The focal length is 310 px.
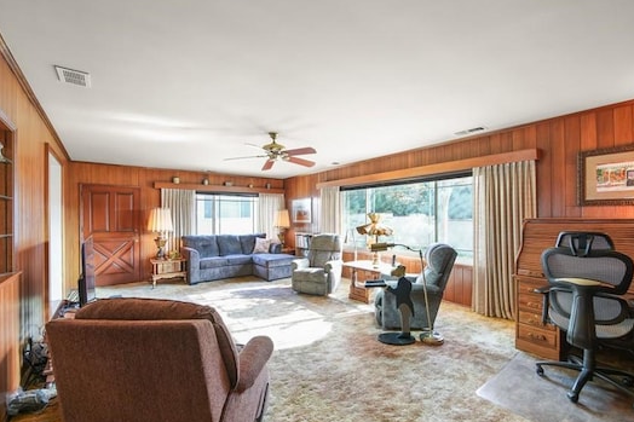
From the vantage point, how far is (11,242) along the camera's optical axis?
2225 millimetres

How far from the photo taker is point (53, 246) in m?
4.55

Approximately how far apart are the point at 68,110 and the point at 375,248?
3.51 m

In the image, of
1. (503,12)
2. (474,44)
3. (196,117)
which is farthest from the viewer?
(196,117)

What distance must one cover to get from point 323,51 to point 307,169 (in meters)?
5.00

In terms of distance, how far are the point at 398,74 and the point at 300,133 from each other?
6.15 feet

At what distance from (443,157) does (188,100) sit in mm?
3564

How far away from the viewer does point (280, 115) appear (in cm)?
346

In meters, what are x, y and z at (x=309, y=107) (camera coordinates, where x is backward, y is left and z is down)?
(-3.22, 0.07, -1.06)

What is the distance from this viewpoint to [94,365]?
121cm

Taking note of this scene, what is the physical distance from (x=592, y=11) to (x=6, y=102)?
375 centimetres

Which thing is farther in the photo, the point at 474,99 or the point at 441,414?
the point at 474,99

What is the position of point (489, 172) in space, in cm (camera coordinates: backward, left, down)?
(-406, -229, -51)

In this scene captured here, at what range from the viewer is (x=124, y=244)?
6483mm

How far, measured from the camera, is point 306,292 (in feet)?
17.0

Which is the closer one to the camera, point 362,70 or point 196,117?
point 362,70

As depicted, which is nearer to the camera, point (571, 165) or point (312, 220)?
point (571, 165)

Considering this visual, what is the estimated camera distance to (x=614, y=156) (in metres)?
3.07

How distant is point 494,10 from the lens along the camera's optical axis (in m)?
1.73

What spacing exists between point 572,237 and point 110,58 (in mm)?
3578

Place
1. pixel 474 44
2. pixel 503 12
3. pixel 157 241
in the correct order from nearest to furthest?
pixel 503 12, pixel 474 44, pixel 157 241

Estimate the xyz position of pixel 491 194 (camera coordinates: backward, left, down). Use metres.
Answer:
(-4.03, -2.31, -0.22)

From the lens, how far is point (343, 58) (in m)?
2.27
